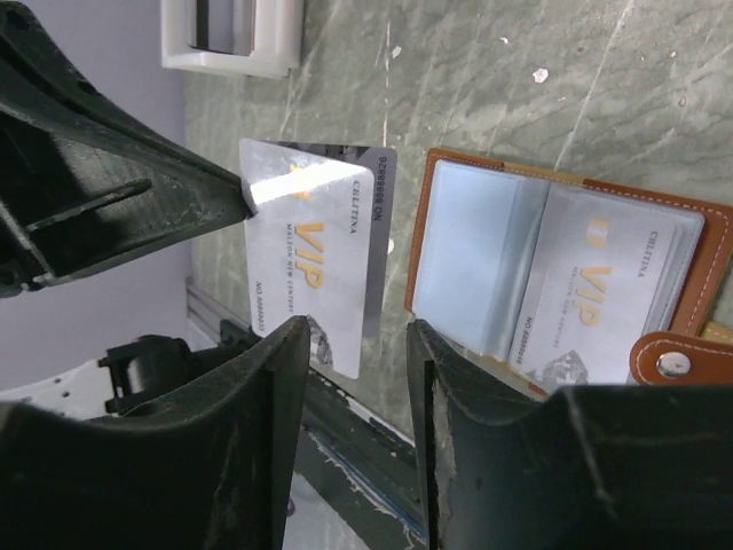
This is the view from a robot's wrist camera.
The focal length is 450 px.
What is the fingertip distance to the brown leather wallet? Answer: 4.3 inches
